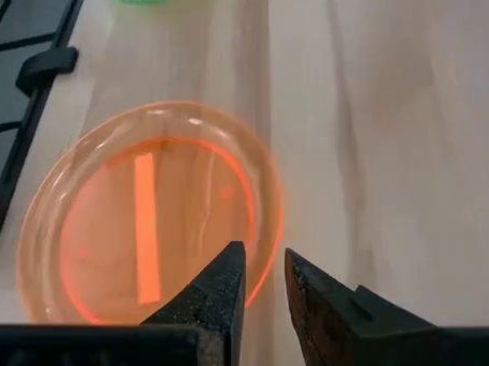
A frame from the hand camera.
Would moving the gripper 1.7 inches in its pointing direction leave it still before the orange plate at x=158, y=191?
yes
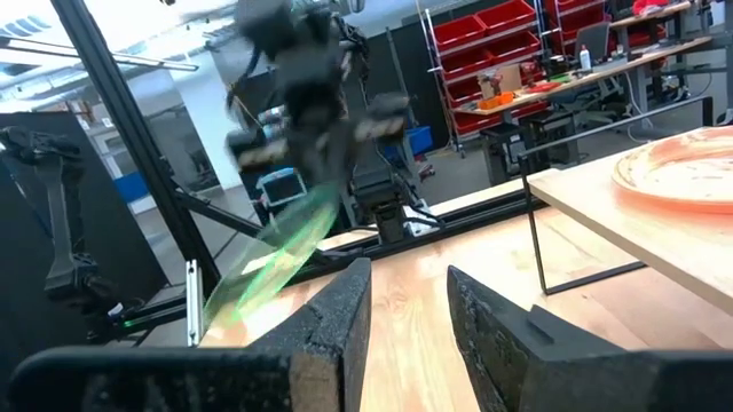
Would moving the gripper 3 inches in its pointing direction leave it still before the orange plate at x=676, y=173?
yes
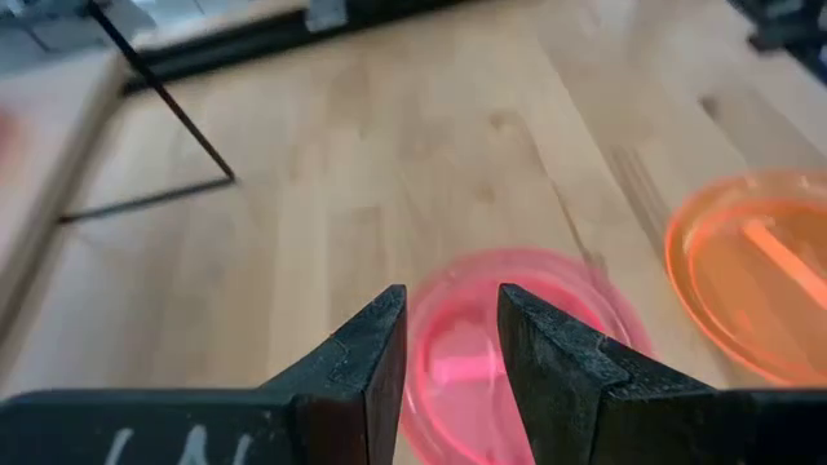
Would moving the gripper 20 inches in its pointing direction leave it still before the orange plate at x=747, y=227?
no
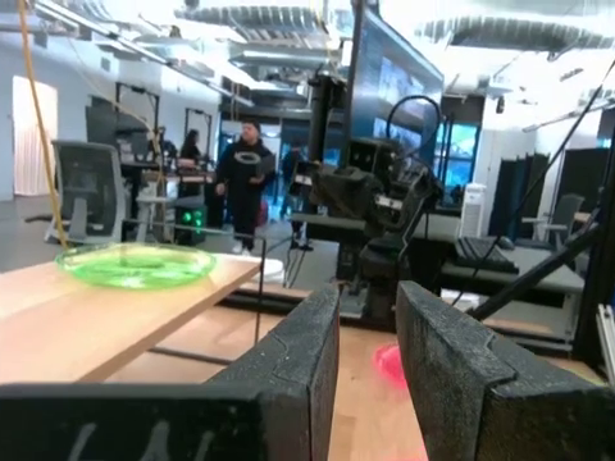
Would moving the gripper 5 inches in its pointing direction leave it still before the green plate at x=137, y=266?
yes
